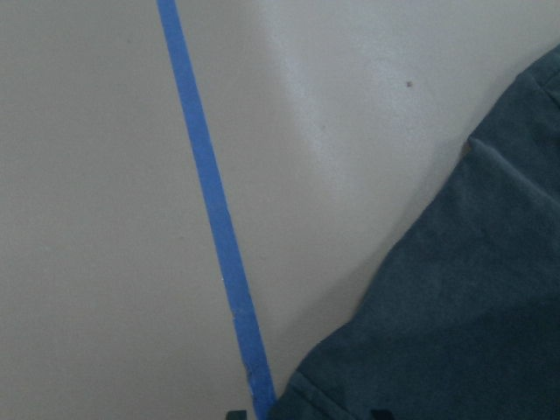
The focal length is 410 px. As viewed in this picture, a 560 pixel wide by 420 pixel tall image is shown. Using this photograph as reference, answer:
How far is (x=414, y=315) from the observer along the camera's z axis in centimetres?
18.5

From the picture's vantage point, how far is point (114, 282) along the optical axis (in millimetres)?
176

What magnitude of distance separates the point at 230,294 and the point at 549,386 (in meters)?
0.148

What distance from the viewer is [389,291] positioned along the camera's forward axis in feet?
0.613

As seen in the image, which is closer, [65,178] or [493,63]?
[65,178]

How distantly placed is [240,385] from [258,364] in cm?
1.1

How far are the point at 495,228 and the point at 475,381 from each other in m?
0.073

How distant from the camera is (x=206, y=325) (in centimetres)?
17.4

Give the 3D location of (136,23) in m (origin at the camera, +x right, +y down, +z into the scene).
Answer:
(-0.079, -0.104, 0.223)

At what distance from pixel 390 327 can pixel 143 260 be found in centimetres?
11.4

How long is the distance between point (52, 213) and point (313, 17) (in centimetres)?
17.7

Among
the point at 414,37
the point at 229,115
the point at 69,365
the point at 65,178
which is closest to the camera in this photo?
the point at 69,365

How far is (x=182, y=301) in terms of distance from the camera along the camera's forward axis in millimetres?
177

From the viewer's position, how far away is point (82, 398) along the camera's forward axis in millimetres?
160

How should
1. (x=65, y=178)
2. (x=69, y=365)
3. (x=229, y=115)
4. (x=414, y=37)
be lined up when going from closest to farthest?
(x=69, y=365) < (x=65, y=178) < (x=229, y=115) < (x=414, y=37)

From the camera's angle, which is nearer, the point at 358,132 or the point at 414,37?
the point at 358,132

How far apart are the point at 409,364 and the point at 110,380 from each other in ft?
0.410

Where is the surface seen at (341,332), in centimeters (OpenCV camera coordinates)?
(2.6, 5.2, 17.6)

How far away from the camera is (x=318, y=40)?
233mm

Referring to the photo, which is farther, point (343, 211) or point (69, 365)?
point (343, 211)

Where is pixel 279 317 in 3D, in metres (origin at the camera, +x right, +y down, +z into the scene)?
(0.000, 0.046, 0.179)

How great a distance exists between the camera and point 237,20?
0.757ft

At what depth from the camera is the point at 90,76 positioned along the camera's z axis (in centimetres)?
20.9
